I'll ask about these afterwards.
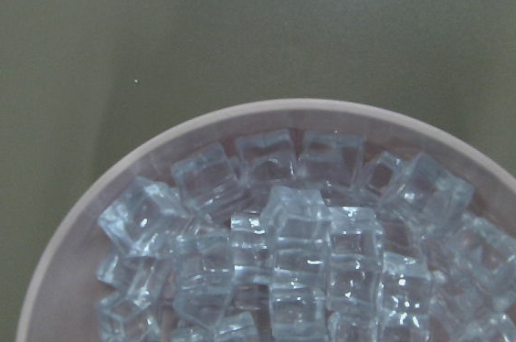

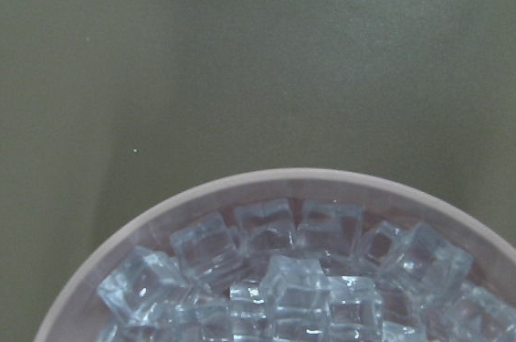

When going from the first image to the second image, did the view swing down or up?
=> up
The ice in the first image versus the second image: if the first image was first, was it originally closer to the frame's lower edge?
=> no
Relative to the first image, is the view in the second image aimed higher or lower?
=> higher
